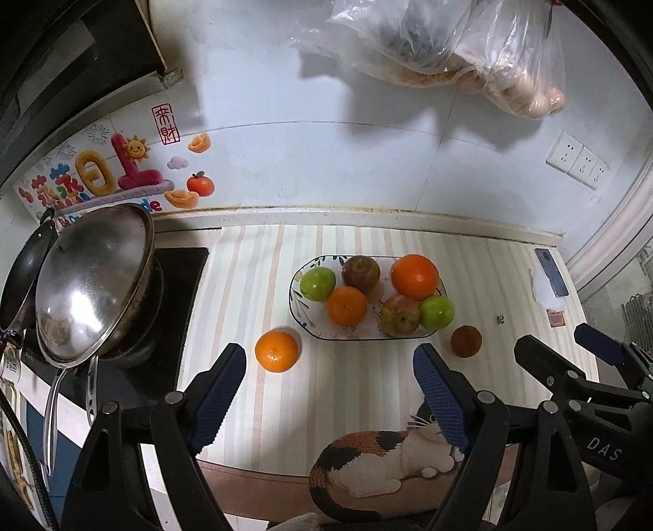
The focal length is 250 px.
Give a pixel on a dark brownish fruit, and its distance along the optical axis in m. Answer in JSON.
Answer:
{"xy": [466, 341], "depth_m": 0.355}

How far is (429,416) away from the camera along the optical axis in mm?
331

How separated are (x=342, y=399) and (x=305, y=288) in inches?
7.23

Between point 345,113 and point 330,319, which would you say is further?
point 330,319

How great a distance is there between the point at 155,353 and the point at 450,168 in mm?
641

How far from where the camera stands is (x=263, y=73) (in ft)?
0.85

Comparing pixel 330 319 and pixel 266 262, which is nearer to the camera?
pixel 330 319

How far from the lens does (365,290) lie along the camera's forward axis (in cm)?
40.7

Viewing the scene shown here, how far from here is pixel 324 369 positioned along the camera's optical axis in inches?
14.67

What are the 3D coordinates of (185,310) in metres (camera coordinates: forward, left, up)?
(0.407, 0.265, -0.062)

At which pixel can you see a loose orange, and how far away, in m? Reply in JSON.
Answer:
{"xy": [276, 351], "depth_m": 0.336}

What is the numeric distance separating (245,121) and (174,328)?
37.7 centimetres

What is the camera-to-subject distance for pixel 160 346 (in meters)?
0.37

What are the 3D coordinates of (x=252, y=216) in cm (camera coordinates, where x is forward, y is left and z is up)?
(49.9, 16.1, 12.8)

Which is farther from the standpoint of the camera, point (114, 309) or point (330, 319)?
point (330, 319)

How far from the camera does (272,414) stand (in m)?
0.33

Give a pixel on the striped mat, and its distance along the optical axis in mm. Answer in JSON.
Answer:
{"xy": [359, 392], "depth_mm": 354}

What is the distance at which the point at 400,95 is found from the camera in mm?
287

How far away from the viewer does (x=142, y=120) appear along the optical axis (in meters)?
0.28

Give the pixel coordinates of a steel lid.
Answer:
(92, 286)

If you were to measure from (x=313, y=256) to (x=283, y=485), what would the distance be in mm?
410
